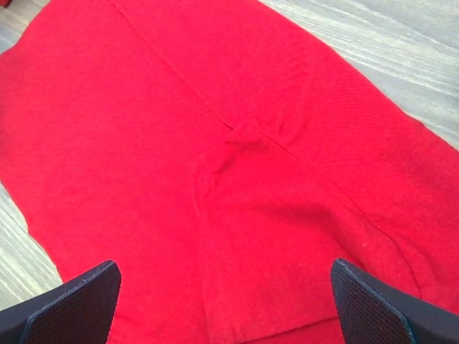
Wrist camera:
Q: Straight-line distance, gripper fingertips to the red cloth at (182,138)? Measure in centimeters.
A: approximately 23.2cm
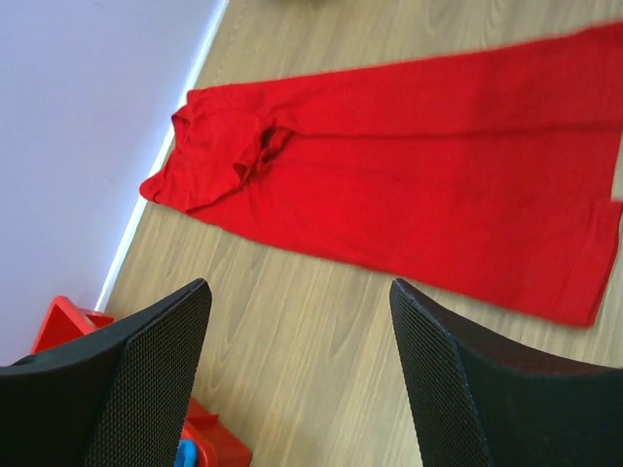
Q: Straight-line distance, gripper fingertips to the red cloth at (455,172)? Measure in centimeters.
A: approximately 26.6cm
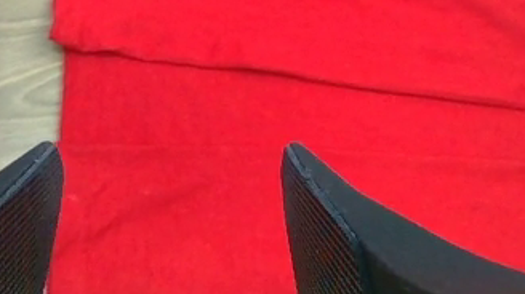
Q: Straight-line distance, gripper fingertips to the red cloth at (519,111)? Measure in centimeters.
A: approximately 36.3cm
